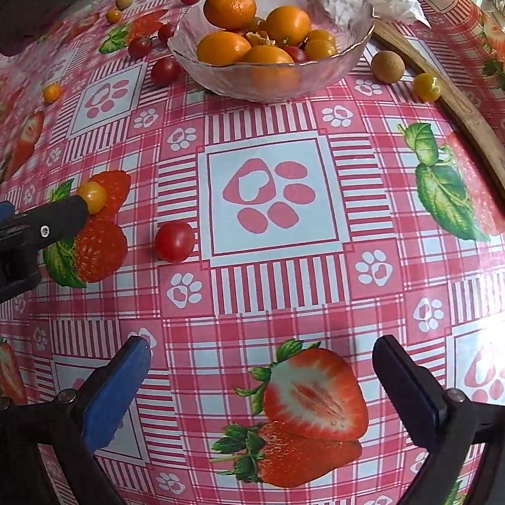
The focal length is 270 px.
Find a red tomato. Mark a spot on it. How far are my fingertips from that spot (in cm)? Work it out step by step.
Where the fingertips would meet: at (263, 336), depth ~ 12.9 cm
Red tomato: at (175, 241), depth ~ 12.5 cm
Forward = object depth - fingertip depth = 12.5 - 12.9 = -0.4 cm
Right of the fingertips ~ -4.3 cm
Down from the fingertips ~ -4.6 cm
Distance = sqrt(forward**2 + right**2 + down**2) = sqrt((-0.4)**2 + (-4.3)**2 + (-4.6)**2) = 6.3 cm
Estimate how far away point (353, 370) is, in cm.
12.1
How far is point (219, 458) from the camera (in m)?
0.12
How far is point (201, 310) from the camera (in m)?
0.13
